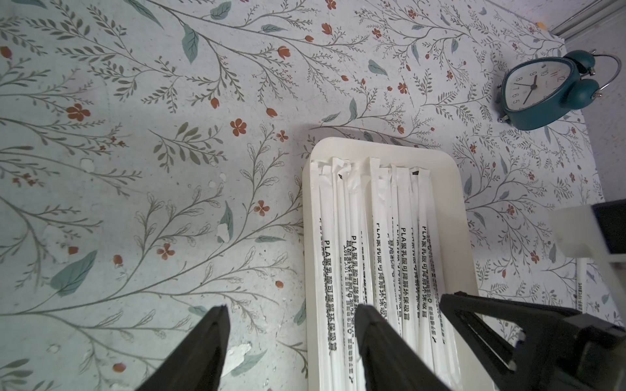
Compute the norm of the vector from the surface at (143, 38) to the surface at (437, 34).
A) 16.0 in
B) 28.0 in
A
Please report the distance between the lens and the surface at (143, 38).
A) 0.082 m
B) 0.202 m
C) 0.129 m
B
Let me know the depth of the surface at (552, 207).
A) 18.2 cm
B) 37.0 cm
B
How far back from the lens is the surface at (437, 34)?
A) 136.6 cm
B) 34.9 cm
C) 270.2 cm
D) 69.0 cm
B
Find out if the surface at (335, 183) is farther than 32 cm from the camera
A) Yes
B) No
B
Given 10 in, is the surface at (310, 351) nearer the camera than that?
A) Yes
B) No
A
